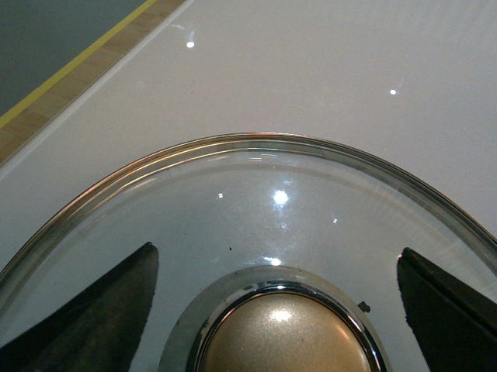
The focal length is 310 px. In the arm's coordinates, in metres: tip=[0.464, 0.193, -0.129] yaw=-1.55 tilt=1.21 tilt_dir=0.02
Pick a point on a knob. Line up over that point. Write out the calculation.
Knob: pixel (288, 341)
Going straight down, the gripper lands at: (264, 308)
Offset right in the image ≈ 0.002 m
Offset up in the image ≈ -0.027 m
Image right, in the arm's axes = (cos(yaw), sin(yaw)) = (cos(-1.55), sin(-1.55)) = (0.021, -1.000)
Image up, in the arm's axes = (-sin(yaw), cos(yaw)) = (1.000, 0.021)
Move = offset right * image right + offset up * image up = 0.002 * (0.021, -1.000) + (-0.027) * (1.000, 0.021) = (-0.027, -0.003) m
Goal = tip + move = (0.464, 0.193) + (-0.027, -0.003) = (0.437, 0.190) m
Distance to move = sqrt((-0.027)^2 + (-0.003)^2) = 0.027 m
Lined up already (within 0.02 m)? 0.027 >= 0.02, so no
